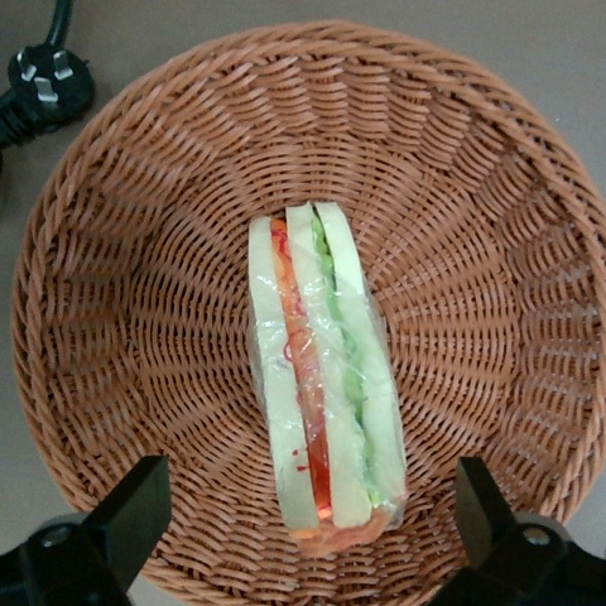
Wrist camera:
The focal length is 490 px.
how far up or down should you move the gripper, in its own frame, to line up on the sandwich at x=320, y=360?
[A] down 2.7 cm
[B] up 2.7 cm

B

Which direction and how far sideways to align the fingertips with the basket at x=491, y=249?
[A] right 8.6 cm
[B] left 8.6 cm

A

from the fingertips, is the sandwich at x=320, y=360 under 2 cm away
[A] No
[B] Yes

A

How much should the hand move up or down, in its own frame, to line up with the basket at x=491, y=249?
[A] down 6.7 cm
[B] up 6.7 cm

B

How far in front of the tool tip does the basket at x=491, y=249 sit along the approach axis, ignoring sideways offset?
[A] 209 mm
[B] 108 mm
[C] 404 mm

B

